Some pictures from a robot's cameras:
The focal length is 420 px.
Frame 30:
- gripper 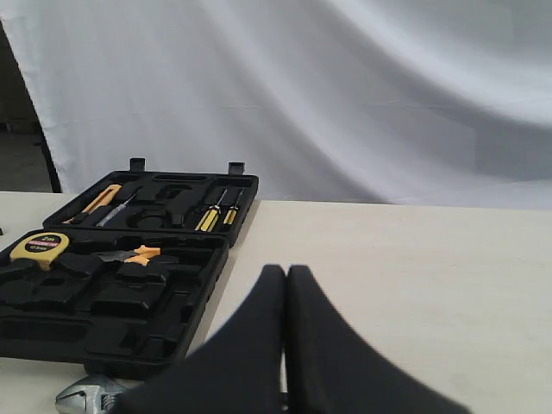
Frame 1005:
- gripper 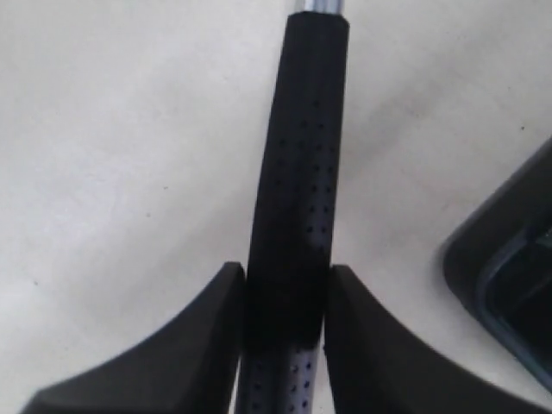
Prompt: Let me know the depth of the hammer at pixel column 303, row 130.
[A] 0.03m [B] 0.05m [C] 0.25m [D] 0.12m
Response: D

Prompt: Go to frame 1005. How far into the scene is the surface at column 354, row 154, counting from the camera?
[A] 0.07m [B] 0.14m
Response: B

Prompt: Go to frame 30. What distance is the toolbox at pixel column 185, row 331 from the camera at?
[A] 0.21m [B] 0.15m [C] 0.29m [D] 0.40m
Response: D

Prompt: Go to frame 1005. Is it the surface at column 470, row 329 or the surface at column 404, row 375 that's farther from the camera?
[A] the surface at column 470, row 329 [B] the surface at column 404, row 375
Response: A

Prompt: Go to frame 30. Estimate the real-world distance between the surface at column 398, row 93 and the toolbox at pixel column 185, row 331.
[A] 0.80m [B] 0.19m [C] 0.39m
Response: A

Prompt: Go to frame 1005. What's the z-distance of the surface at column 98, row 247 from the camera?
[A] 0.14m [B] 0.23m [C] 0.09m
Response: A

